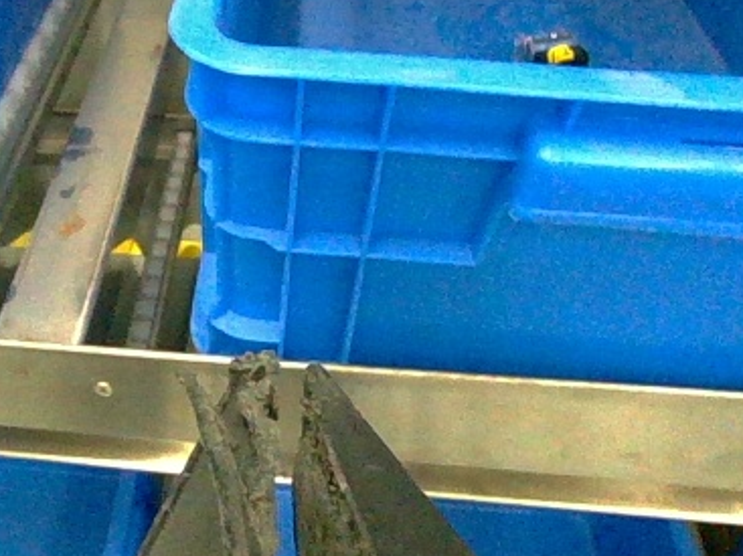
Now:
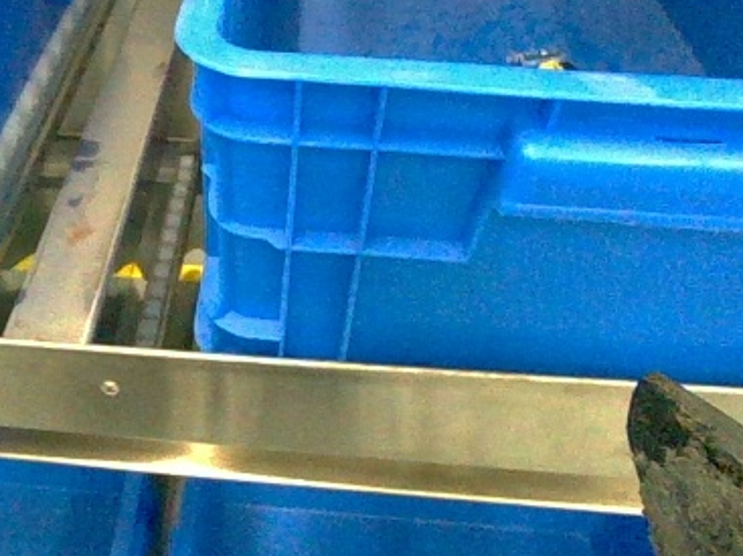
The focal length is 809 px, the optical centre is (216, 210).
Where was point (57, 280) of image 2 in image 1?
[49, 275]
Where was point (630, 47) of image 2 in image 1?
[643, 31]
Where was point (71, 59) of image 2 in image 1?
[65, 39]
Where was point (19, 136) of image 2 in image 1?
[10, 121]
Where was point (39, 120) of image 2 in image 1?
[31, 103]
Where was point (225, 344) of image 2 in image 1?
[223, 345]
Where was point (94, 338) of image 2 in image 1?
[86, 338]
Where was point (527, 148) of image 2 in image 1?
[543, 151]
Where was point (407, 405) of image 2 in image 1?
[411, 408]
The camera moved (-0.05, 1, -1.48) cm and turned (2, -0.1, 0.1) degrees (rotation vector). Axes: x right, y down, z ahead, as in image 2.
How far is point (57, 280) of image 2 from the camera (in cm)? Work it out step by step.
Same point in image 1: (49, 275)
Lens distortion: small
With the camera's turn undone = (49, 275) rotated by (-2, 0.1, -0.1) degrees = (50, 304)
Parallax in y = 304 − 280 = 24 px
Pixels from centre = 304 − 210 = 94 px
Depth = (focal length × move down − pixels from centre × move ahead) ÷ parallax = (809 × 1 − 94 × (-1.48)) ÷ 24 = (809 − (-139.12)) ÷ 24 = 948.12 ÷ 24 = 39.5 cm
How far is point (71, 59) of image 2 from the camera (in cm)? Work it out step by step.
Same point in image 1: (65, 39)
Lens distortion: small
With the camera's turn undone = (65, 39) rotated by (-2, 0.1, -0.1) degrees = (67, 69)
Parallax in y = 69 − 59 = 10 px
Pixels from centre = 69 − 210 = -141 px
Depth = (focal length × move down − pixels from centre × move ahead) ÷ parallax = (809 × 1 − (-141) × (-1.48)) ÷ 10 = (809 − 208.68) ÷ 10 = 600.32 ÷ 10 = 60.0 cm
